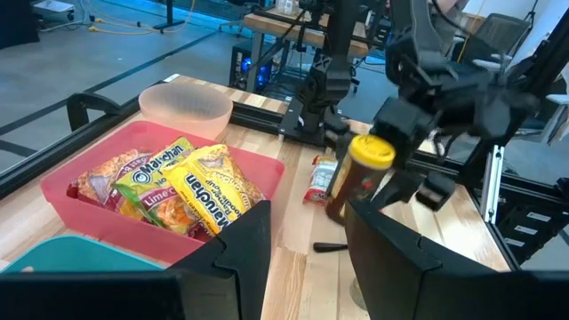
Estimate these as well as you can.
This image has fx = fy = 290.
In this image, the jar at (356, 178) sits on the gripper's right.
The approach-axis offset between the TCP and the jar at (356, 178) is 7.7 in.
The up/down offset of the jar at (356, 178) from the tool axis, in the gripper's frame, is 2.7 in down.
